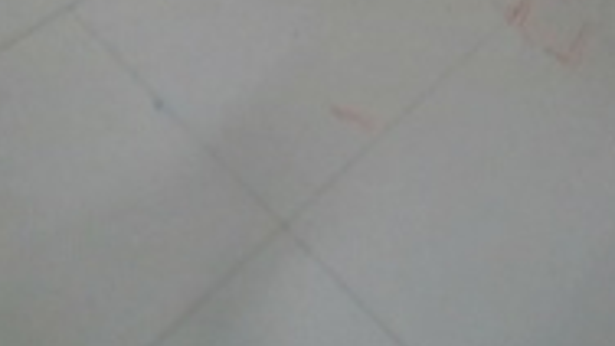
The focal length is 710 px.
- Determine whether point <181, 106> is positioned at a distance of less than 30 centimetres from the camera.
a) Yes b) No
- a
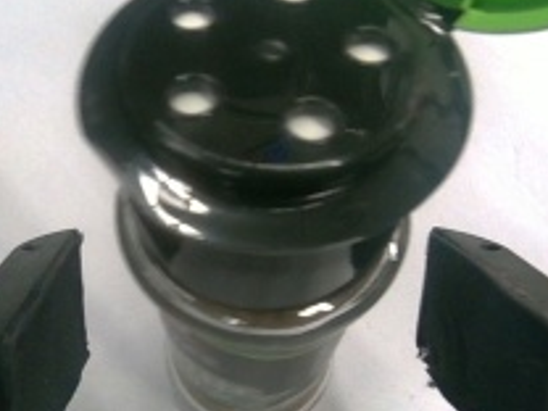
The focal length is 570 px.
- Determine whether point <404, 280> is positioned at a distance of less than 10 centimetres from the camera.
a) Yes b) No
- b
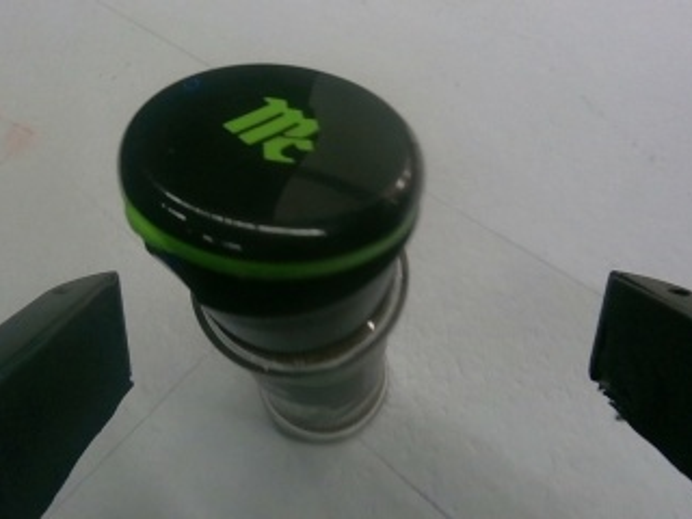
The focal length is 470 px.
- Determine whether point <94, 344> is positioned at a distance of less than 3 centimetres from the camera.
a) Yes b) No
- b
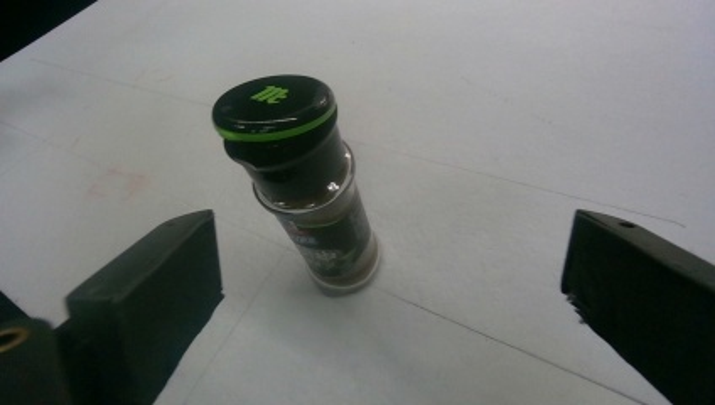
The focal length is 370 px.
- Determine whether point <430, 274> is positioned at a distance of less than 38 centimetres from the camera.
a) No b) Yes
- b
